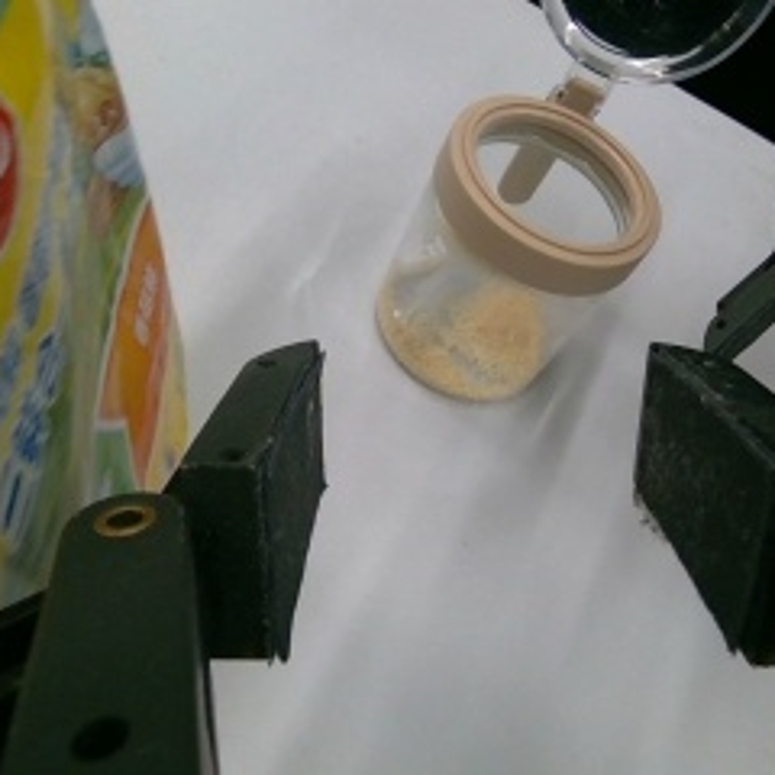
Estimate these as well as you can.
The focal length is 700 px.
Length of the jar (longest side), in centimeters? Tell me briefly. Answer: Judging from the image, the jar is about 11.6 cm long.
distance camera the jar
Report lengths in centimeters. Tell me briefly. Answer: From where the picture was taken, the jar is about 22.1 cm away.
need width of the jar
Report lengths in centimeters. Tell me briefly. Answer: A grasp on the jar requires a jaw opening of about 7.1 cm.
